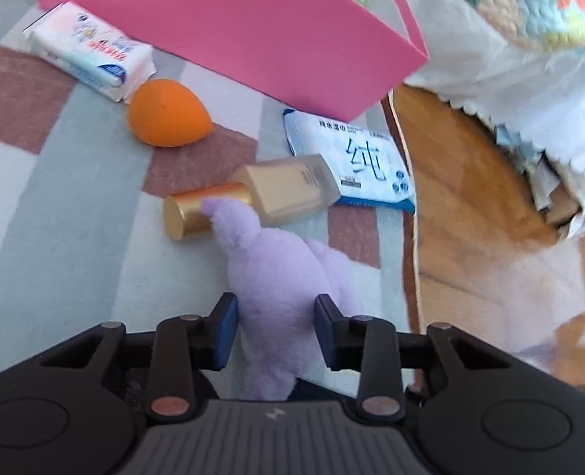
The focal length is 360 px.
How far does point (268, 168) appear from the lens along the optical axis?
0.20 m

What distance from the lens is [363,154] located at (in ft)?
0.96

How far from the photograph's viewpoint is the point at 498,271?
448mm

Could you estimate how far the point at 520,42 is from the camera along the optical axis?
356mm

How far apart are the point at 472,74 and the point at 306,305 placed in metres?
0.45

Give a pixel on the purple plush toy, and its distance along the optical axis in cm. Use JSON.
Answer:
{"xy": [283, 286], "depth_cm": 14.7}

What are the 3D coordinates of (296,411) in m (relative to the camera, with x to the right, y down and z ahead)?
(0.001, 0.033, 0.062)

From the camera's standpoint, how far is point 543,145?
52.7 cm

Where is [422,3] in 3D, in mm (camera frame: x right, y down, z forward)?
(167, -287, 356)

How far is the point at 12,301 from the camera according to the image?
0.13 metres

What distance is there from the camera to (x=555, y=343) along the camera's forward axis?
0.55 meters

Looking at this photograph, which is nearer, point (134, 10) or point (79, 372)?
point (79, 372)

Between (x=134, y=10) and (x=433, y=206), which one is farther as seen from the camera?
(x=433, y=206)

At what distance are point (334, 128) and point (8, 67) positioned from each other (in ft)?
0.82

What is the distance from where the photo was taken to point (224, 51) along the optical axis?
0.755 ft

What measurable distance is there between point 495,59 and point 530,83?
0.16 metres

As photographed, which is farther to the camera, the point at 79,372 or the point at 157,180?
the point at 157,180

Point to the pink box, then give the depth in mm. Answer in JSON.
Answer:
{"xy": [221, 13], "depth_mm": 200}

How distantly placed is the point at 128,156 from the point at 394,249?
0.733 ft
